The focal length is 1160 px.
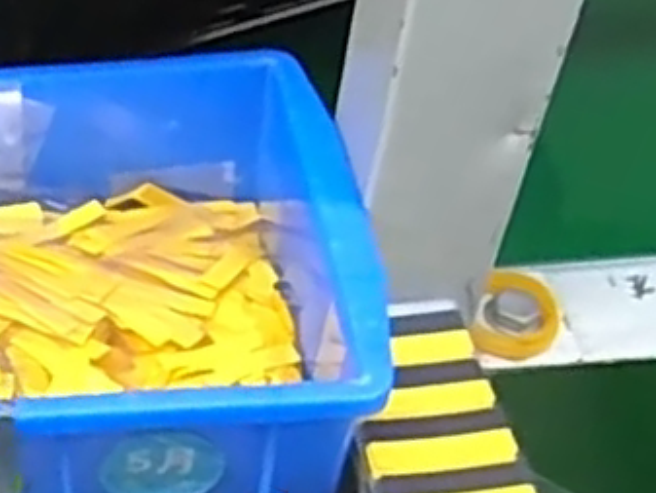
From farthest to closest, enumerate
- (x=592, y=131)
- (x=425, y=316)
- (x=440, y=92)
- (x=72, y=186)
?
(x=592, y=131) → (x=72, y=186) → (x=425, y=316) → (x=440, y=92)

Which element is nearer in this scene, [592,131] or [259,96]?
[259,96]

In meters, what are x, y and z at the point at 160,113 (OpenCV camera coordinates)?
(-0.050, -0.040, 0.346)

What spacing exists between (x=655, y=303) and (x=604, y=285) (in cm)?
1.6

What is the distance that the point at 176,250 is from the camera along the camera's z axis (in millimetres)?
338

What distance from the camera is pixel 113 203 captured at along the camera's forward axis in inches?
13.99

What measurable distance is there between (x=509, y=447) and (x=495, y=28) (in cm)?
10.1

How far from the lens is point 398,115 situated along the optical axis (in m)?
0.281

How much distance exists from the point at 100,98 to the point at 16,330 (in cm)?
7.5

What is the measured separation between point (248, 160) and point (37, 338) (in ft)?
0.305

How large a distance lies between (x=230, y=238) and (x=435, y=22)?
0.110 metres

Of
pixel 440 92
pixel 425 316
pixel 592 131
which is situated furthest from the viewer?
pixel 592 131

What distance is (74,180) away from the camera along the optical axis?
354mm

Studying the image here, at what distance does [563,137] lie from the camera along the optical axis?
857 mm

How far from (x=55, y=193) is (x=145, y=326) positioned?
65 mm

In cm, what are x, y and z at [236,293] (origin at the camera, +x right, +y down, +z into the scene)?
(-2.6, 1.3, 33.1)

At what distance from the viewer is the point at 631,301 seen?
0.386 m

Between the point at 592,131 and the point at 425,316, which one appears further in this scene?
the point at 592,131

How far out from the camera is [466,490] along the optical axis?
284 mm

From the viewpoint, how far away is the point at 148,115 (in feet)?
1.134

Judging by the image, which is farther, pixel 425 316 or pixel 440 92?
pixel 425 316

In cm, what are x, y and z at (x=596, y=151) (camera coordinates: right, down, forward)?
(18.5, -6.6, 85.8)

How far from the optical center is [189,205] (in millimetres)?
361
